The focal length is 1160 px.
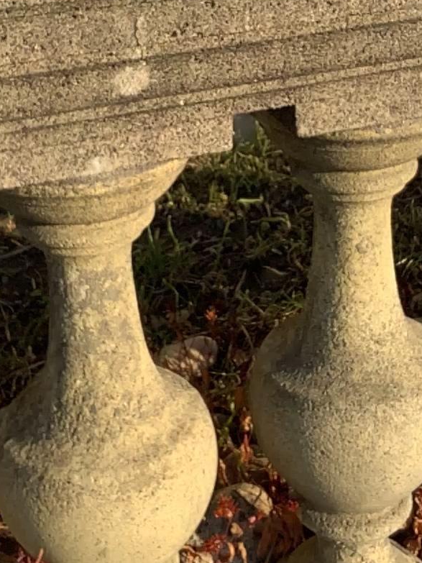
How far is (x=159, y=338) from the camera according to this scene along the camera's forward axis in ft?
5.68

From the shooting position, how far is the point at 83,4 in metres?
0.71

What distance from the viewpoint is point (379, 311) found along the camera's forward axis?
1.12 m

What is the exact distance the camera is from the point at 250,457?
1344 millimetres

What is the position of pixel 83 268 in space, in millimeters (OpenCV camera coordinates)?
(-105, -11, 964)

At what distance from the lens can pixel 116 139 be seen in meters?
0.85

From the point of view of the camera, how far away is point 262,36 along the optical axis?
2.60 ft

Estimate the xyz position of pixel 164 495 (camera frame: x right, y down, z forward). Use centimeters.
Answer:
(-4, 18, 103)

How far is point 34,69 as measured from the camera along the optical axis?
0.75 meters

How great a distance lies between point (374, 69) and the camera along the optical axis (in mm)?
879

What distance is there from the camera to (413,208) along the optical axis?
6.69 ft
